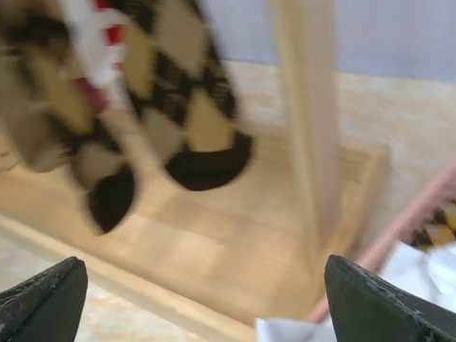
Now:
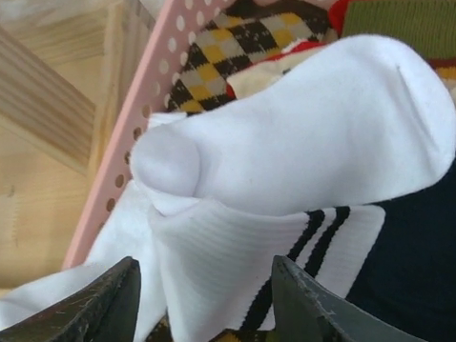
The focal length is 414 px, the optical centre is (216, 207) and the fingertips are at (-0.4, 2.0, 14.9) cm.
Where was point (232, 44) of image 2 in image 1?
out of view
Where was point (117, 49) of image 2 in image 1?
[371, 184]
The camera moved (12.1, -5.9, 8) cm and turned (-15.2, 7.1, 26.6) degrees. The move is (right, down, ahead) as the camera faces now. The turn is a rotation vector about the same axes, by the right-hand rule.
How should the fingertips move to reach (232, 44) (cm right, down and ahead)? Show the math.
Same point in image 1: out of view, so can't triangulate
Estimated depth ~ 26.1 cm
Right of the camera = (x - centre x) * depth / focal length = (232 - 216) * 26.1 / 414 = 1.0 cm
Down from the camera = (y - centre y) * depth / focal length = (44 - 207) * 26.1 / 414 = -10.3 cm
From the fingertips = (right, down, depth) - fingertips = (1.0, -10.3, 26.1) - (-0.4, 2.0, 14.9) = (1.4, -12.3, 11.2) cm
Is that point where the fingertips would close? no
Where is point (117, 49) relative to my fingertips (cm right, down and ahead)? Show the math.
Same point in image 1: (371, 184)
Lens distortion: small
Corrected for the turn = (371, 184) rotated by (15.2, -7.1, -26.6) degrees = (272, 17)
Disparity in x = 272 - 117 = 155 px
Pixels from centre = 272 - 216 = 56 px
Depth = (focal length * move right - pixels from centre * move ahead) / disparity = (414 * 12.1 - 56 * 8) / 155 = (5009.4 - 448) / 155 = 4561.4 / 155 = 29.4 cm
Right of the camera ~ -7.1 cm
Down from the camera ~ -11.4 cm
From the fingertips = (right, down, depth) - fingertips = (-7.1, -11.4, 29.4) - (-0.4, 2.0, 14.9) = (-6.7, -13.4, 14.5) cm
Is that point where the fingertips would close? no
